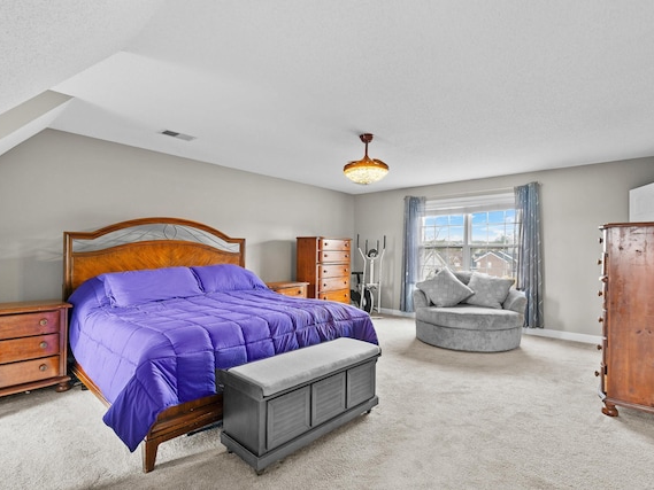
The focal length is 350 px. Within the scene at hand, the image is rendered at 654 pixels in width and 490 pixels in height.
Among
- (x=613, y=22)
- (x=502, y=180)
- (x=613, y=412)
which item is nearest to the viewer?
(x=613, y=22)

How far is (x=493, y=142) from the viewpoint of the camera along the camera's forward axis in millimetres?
3903

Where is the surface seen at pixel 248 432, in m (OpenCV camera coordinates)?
(-0.44, 1.07, 2.00)

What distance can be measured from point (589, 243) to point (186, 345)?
5261mm

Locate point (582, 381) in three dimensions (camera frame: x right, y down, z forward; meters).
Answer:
(2.46, 1.32, 3.35)

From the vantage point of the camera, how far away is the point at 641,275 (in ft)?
8.58

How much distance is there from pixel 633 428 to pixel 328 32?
3350 millimetres

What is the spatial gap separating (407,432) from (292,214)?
4.47 metres

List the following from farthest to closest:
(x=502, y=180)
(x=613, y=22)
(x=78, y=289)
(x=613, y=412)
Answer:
(x=502, y=180)
(x=78, y=289)
(x=613, y=412)
(x=613, y=22)

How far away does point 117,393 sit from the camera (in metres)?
2.19

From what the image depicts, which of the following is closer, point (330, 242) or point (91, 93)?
point (91, 93)

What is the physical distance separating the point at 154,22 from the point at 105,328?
2.08 meters

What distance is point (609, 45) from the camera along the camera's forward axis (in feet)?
6.68

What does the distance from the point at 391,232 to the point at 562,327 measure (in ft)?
10.6

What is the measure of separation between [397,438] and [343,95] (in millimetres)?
2532

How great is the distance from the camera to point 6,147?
10.3 ft

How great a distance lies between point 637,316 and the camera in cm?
261

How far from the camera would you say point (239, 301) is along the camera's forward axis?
359 cm

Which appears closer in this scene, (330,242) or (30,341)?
(30,341)

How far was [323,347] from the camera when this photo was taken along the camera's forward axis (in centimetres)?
265

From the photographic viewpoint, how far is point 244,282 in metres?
4.47

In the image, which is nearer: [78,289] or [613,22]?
[613,22]

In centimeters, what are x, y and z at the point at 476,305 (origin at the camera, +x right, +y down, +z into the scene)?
(210, 86, 491)
